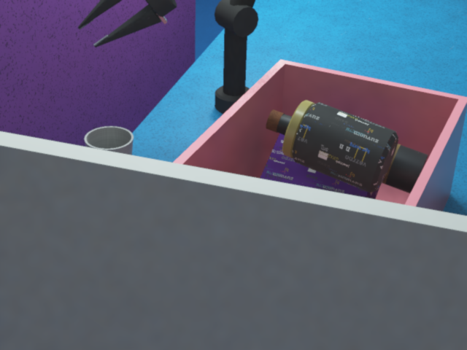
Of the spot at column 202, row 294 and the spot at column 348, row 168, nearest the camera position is the spot at column 202, row 294.
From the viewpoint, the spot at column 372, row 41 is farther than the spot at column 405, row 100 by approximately 2 feet.
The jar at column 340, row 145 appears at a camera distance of 3 feet.
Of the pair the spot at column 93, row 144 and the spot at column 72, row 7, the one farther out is the spot at column 72, row 7.
